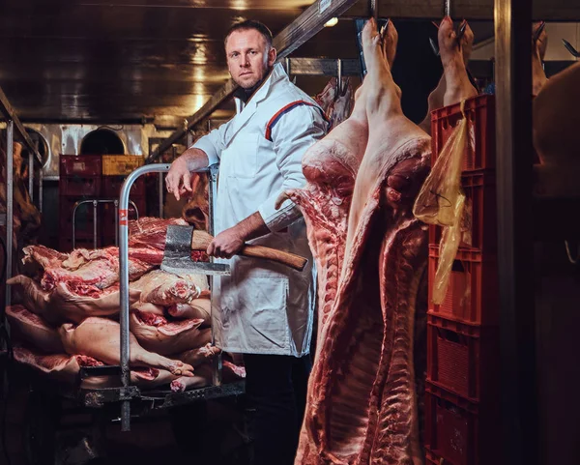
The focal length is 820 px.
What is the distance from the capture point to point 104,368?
15.9ft

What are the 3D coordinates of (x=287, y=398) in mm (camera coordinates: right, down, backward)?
(-12, 796, -3936)

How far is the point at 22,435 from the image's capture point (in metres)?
5.59

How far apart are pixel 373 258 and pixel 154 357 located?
2189mm

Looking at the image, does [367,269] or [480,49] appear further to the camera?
[480,49]

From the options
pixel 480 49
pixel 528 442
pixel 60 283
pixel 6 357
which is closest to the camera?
pixel 528 442

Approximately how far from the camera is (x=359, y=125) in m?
3.37

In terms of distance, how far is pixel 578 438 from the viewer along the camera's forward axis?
237cm

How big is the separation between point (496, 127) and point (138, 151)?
1403 cm

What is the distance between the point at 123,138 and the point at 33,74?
404cm

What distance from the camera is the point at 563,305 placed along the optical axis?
2.36 meters

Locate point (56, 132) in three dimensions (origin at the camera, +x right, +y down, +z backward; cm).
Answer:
(-454, -193, -1596)

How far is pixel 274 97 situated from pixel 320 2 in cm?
54

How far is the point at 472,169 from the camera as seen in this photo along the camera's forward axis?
2537 mm

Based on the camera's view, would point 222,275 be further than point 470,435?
Yes

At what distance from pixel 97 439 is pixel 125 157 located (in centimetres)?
759

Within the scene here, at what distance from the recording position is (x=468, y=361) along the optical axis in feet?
8.22

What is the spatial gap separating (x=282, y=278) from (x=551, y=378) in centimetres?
188

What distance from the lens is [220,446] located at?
6086 millimetres

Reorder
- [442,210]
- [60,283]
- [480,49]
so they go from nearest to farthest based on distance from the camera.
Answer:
1. [442,210]
2. [60,283]
3. [480,49]

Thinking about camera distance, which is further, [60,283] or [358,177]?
[60,283]

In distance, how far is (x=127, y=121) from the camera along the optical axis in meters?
16.1

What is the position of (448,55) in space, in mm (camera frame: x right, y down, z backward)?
(580, -649, -3016)
